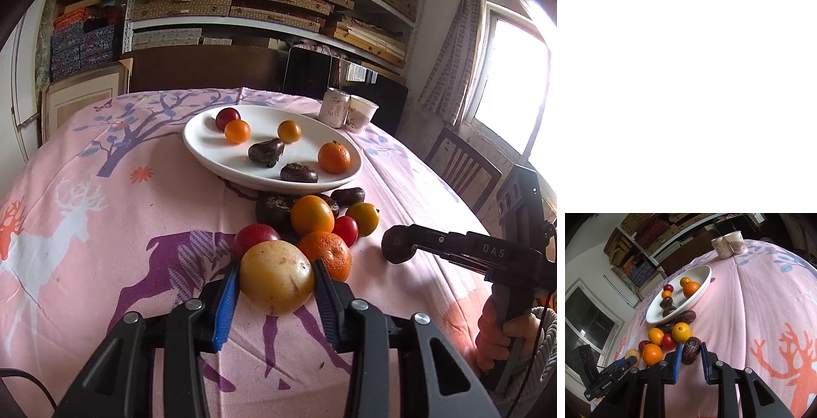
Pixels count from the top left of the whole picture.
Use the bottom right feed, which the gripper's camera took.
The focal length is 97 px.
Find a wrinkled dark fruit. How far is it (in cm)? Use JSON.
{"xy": [691, 352], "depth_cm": 12.1}
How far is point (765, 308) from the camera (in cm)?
11.3
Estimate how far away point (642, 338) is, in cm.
30.4
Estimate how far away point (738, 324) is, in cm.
13.1
